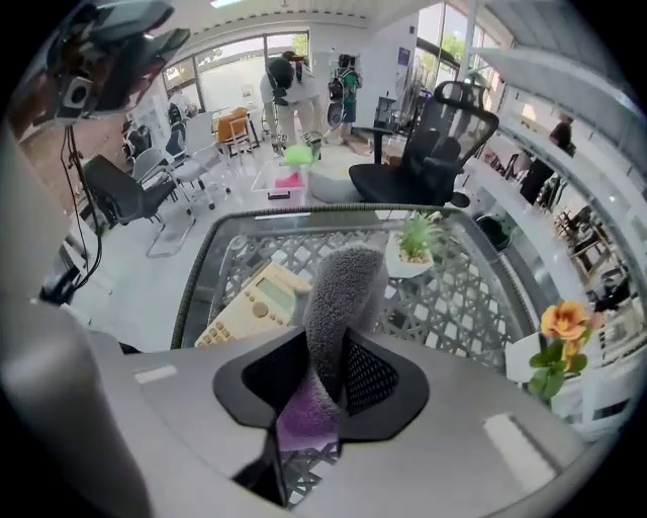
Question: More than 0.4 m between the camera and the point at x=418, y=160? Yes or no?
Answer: yes

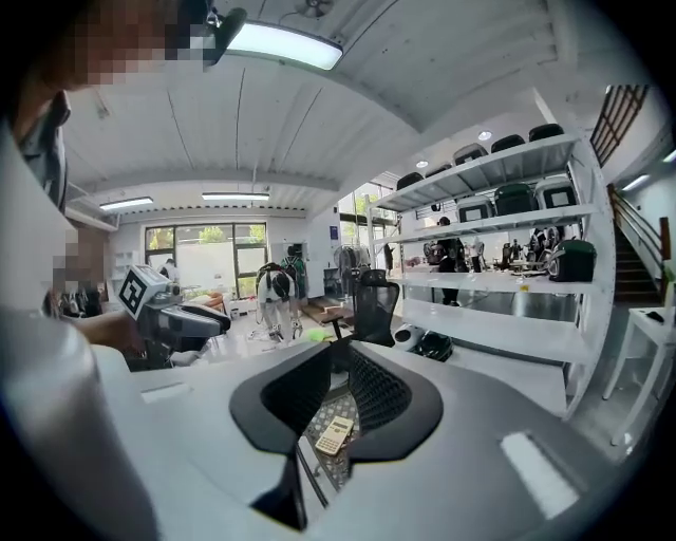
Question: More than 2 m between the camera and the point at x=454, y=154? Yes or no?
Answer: no

